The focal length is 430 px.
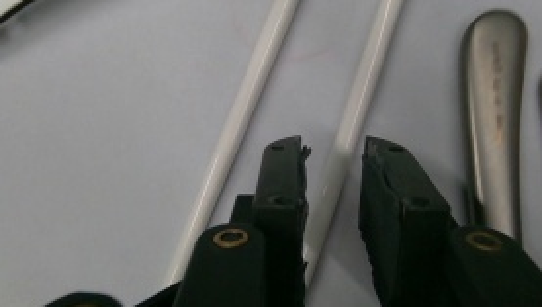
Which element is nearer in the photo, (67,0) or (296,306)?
(296,306)

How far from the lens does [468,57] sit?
0.387 feet

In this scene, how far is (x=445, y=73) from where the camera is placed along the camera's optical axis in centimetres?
12.0

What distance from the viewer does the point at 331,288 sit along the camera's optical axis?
0.381 feet

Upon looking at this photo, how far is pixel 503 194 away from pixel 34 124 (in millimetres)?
141

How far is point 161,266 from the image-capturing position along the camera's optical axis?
12.4 centimetres

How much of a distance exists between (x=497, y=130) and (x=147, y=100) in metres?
0.102

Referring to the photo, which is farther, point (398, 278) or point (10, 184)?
point (10, 184)

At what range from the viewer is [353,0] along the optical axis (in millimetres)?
128

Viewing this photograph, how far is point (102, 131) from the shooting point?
13.3 cm

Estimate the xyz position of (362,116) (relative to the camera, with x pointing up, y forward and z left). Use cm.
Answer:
(1.1, 12.2, -2.7)

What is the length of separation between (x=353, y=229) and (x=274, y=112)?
0.041 meters

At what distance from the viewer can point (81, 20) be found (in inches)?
5.55

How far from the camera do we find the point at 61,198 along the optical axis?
0.433 feet

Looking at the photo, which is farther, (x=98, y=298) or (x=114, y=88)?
(x=114, y=88)

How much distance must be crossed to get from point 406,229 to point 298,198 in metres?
0.019

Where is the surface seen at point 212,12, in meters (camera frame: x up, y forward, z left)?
(0.045, 0.134, 0.019)

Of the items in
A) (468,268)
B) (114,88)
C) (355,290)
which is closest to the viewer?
(468,268)

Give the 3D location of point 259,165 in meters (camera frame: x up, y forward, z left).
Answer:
(-0.003, 0.124, 0.003)

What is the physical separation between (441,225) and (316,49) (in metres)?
0.074

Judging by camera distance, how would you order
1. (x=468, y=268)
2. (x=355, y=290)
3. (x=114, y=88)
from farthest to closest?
(x=114, y=88) > (x=355, y=290) > (x=468, y=268)

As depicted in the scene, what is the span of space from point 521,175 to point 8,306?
152mm

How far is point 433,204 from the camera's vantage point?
7.0 centimetres
